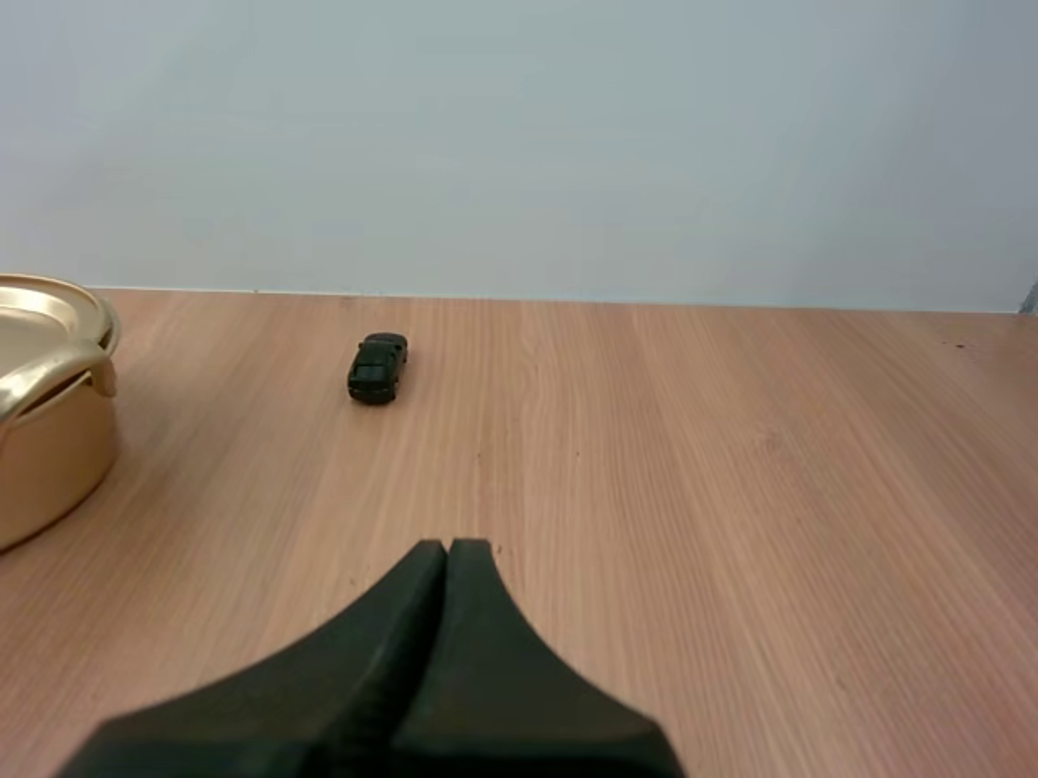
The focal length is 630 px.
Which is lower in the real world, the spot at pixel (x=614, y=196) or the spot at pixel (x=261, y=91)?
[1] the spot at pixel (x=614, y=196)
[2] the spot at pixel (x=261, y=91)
1
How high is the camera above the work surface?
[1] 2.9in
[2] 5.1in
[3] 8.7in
3
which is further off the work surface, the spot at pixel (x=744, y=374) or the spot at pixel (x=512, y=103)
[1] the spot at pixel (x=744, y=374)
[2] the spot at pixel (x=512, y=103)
2
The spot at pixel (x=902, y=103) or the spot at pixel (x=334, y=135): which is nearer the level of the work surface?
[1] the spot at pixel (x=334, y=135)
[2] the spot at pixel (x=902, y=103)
1
